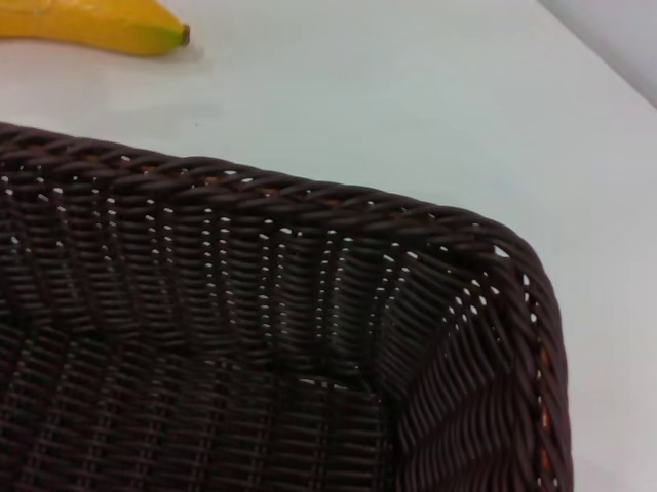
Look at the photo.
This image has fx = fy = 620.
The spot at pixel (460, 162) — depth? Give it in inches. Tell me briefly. The depth is 14.1 inches.
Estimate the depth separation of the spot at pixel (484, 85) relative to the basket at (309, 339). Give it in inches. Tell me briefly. 5.5 inches behind.
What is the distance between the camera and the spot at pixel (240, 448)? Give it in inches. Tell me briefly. That's 10.0 inches.
